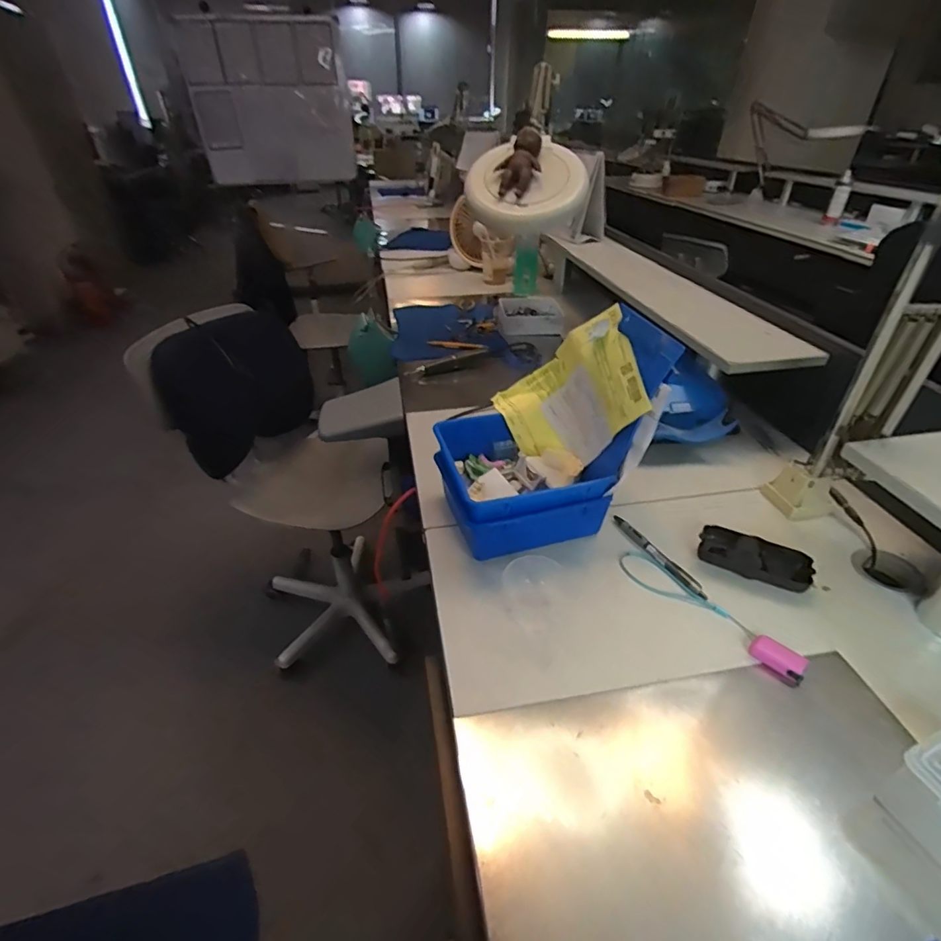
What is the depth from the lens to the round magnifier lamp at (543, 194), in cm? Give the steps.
Edges: (464, 189), (590, 189)
Real size parallel to the image plane ≈ 22.5 cm
Size in pixels = 590 - 464 = 126 px
Focal length ≈ 500 px
Depth = focal length · real size / size in pixels = 500 · 22.5 / 126 = 89.3 cm
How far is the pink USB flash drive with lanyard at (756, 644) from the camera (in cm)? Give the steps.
Edges: (622, 555), (803, 676)
Real size parallel to the image plane ≈ 21.6 cm
Size in pixels = √((803 - 622)² + (676 - 555)²) = 218 px
Depth = focal length · real size / size in pixels = 500 · 21.6 / 218 = 49.5 cm
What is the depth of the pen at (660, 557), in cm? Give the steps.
Edges: (612, 516), (707, 600)
Real size parallel to the image plane ≈ 14.1 cm
Size in pixels = √((707 - 612)² + (600 - 516)²) = 127 px
Depth = focal length · real size / size in pixels = 500 · 14.1 / 127 = 55.5 cm
